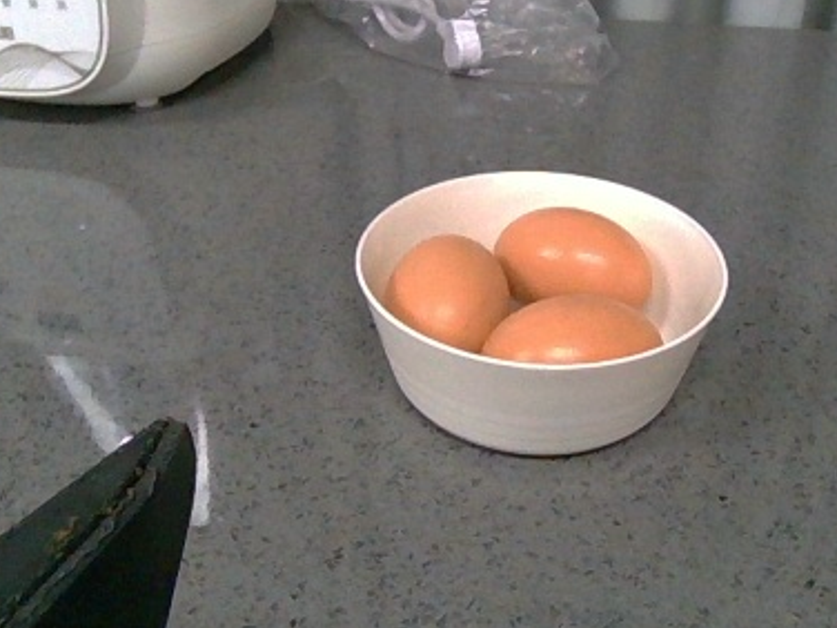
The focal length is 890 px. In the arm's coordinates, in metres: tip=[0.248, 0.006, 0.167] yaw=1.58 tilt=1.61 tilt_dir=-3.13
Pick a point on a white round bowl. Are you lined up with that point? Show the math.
White round bowl: pixel (533, 397)
Where the gripper would land, going straight down: below the picture
Offset right in the picture ~ 0.009 m
Offset up in the picture ~ 0.122 m
Picture right, in the arm's axes = (cos(yaw), sin(yaw)) = (cos(1.58), sin(1.58)) = (-0.009, 1.000)
Picture up, in the arm's axes = (-sin(yaw), cos(yaw)) = (-1.000, -0.009)
Move = offset right * picture right + offset up * picture up = 0.009 * (-0.009, 1.000) + 0.122 * (-1.000, -0.009) = (-0.122, 0.008) m
Goal = tip + move = (0.248, 0.006) + (-0.122, 0.008) = (0.126, 0.014) m
Distance to move = sqrt((-0.122)**2 + 0.008**2) = 0.122 m
Lined up (within 0.02 m)? 0.122 >= 0.02, so no
